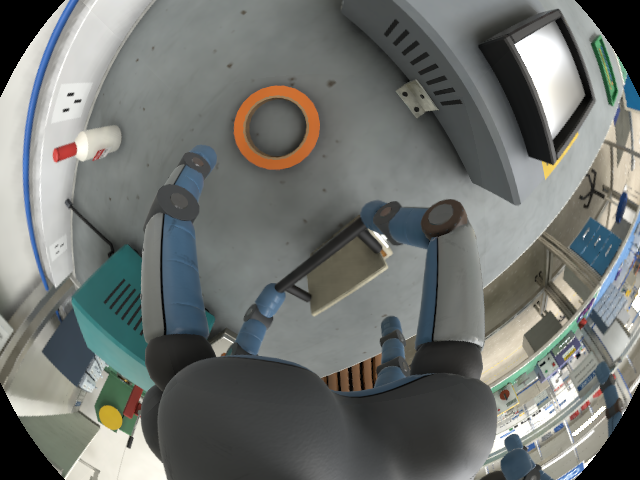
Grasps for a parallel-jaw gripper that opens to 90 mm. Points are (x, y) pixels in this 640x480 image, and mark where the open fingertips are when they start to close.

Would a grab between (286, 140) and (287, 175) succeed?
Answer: Yes

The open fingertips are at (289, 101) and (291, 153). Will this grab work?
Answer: No

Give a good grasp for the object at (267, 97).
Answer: [[278, 112], [283, 77]]

